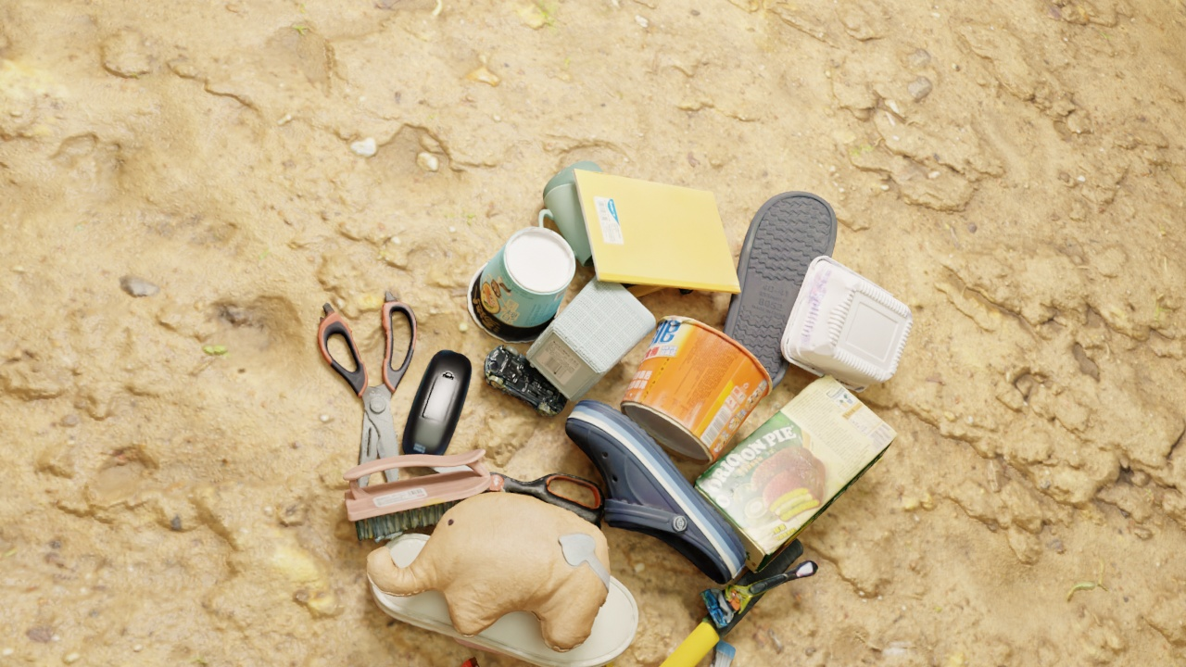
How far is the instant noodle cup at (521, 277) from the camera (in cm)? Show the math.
Opposite edges: (562, 236), (486, 331)
True span: about 13.5 cm
Span in the image = sqrt((562 - 486)^2 + (331 - 236)^2) = 122 px
Focal length: about 850 px
Distance = focal length * true span / span in the image = 850 * 13.5 / 122 = 94.1 cm
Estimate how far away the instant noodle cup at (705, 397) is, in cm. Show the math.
Opposite edges: (658, 322), (767, 395)
True span: about 14.7 cm
Span in the image = sqrt((767 - 658)^2 + (395 - 322)^2) = 131 px
Distance = focal length * true span / span in the image = 850 * 14.7 / 131 = 95.4 cm
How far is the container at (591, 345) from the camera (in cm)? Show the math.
Opposite edges: (546, 379), (632, 293)
True span: about 13.5 cm
Span in the image = sqrt((632 - 546)^2 + (379 - 293)^2) = 122 px
Distance = focal length * true span / span in the image = 850 * 13.5 / 122 = 94.1 cm
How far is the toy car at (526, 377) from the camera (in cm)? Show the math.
Opposite edges: (485, 358), (566, 404)
True span: about 10.4 cm
Span in the image = sqrt((566 - 485)^2 + (404 - 358)^2) = 93 px
Distance = focal length * true span / span in the image = 850 * 10.4 / 93 = 95.1 cm
